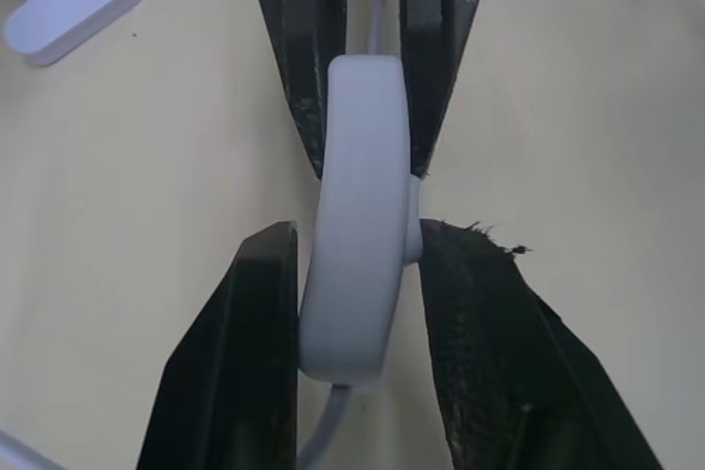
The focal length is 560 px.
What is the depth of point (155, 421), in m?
0.06
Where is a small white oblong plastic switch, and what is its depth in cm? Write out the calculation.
Location: (363, 206)
Edge pixels: (340, 382), (379, 56)
Span in the image = √((379 − 340)² + (382 − 56)²) = 328 px
Real span ≈ 5.2 cm
Depth = focal length × real span / span in the image = 560 × 5.2 / 328 = 8.9 cm
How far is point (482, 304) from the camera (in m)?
0.07
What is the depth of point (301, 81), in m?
0.11
